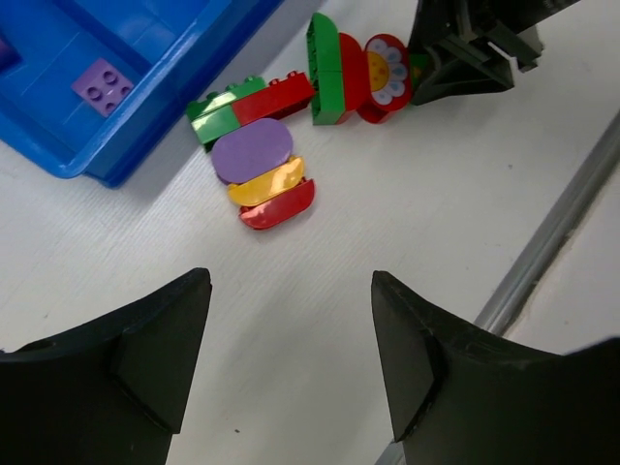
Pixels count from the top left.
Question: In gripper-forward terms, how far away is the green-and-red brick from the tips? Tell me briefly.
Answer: 17.6 centimetres ahead.

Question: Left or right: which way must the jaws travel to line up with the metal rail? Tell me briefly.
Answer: Right, judging by the image.

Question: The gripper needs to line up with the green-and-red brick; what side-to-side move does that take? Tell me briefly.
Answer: That's 3.4 centimetres left.

